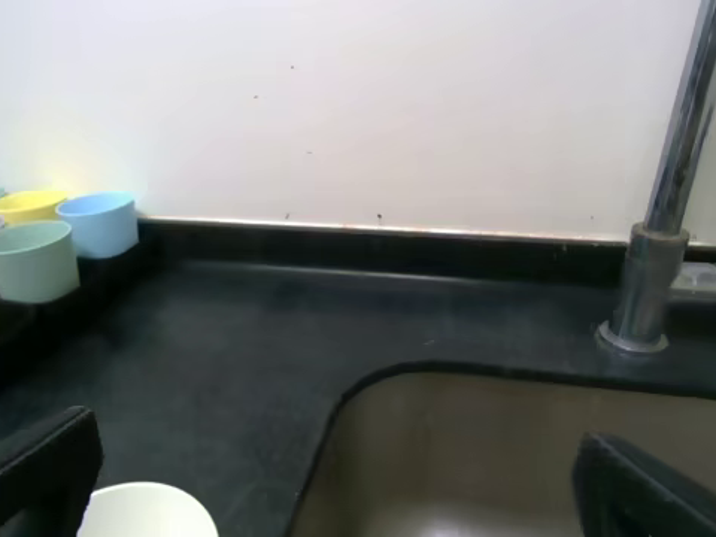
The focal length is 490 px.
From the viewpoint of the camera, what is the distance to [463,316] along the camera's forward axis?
1.452 ft

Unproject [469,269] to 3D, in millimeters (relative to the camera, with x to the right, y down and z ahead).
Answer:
(112, 1, 501)

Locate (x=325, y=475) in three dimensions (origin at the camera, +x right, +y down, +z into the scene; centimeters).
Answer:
(-2.1, 13.2, 30.9)

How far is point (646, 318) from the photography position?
391mm

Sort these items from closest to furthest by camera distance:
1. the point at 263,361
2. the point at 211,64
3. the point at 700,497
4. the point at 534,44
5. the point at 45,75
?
the point at 700,497, the point at 263,361, the point at 534,44, the point at 211,64, the point at 45,75

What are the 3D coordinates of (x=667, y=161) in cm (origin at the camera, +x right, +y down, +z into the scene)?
(22.3, -7.7, 36.1)

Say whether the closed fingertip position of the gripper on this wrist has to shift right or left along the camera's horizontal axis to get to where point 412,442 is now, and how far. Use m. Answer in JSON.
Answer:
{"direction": "right", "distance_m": 0.047}

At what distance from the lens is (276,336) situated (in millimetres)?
420

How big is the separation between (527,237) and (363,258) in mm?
165

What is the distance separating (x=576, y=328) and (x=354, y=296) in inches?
7.86

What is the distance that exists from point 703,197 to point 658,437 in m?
0.234

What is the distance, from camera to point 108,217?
0.479 metres

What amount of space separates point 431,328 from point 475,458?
0.364 ft

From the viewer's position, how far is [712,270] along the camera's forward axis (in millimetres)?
383

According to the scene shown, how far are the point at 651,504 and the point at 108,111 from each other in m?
0.578

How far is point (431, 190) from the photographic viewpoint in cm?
49.0

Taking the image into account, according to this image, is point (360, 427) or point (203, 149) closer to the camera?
point (360, 427)

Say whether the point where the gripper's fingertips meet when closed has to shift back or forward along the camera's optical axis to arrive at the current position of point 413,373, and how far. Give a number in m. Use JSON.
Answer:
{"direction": "forward", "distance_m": 0.282}

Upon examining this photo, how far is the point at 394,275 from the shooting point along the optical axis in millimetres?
516

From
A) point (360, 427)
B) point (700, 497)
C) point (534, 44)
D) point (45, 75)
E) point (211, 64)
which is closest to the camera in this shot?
point (700, 497)

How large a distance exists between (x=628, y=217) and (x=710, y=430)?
0.654 feet

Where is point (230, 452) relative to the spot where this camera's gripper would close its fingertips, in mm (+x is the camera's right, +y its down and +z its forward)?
(-77, 82, 208)

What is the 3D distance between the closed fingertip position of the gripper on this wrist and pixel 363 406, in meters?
0.271

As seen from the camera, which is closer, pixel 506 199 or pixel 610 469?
pixel 610 469

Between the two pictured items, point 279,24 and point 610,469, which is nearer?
point 610,469

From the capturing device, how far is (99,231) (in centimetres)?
47.9

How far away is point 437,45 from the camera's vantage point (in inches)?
17.13
